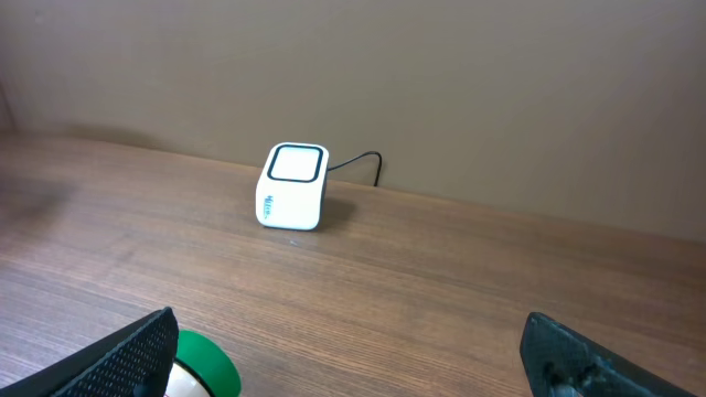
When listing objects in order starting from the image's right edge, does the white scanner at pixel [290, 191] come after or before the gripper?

After

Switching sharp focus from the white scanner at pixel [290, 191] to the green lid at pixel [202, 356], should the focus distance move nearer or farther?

Nearer

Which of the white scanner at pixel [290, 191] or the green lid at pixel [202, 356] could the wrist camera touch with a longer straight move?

The white scanner

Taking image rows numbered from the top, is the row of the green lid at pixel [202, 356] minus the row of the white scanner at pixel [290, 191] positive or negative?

Positive

